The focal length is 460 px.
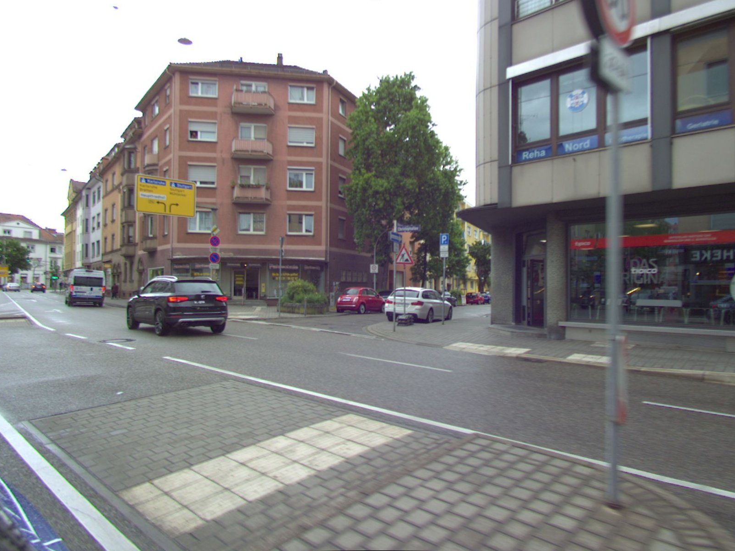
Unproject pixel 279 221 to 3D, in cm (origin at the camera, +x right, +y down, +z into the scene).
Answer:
(-639, -387, 3369)

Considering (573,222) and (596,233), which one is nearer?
(573,222)

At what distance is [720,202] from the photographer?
9.71 metres

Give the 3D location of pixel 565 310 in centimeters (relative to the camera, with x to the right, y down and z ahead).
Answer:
(527, 90, 1206)

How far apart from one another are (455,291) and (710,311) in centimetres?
5561

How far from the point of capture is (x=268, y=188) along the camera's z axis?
33639mm

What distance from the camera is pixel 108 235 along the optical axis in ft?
170

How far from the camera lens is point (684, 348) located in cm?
1031

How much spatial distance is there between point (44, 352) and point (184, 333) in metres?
3.74

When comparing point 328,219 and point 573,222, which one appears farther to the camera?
point 328,219

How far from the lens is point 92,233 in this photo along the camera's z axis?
60839mm

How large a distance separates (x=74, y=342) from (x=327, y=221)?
71.6 ft

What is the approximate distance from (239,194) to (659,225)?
26822 millimetres

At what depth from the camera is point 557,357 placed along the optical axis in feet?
35.1

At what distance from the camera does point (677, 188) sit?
934 cm

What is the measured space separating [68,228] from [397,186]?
72552mm

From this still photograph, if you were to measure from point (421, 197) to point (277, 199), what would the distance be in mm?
10825

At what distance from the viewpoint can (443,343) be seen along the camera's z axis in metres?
13.8

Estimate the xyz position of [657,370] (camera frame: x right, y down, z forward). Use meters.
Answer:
(5.73, 1.83, 8.92)

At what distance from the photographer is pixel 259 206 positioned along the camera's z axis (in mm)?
32569

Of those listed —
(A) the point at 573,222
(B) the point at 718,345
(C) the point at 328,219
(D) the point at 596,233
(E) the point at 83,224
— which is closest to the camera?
(B) the point at 718,345

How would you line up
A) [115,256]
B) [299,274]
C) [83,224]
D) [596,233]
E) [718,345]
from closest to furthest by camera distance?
[718,345] → [596,233] → [299,274] → [115,256] → [83,224]

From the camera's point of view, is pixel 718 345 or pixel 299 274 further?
pixel 299 274
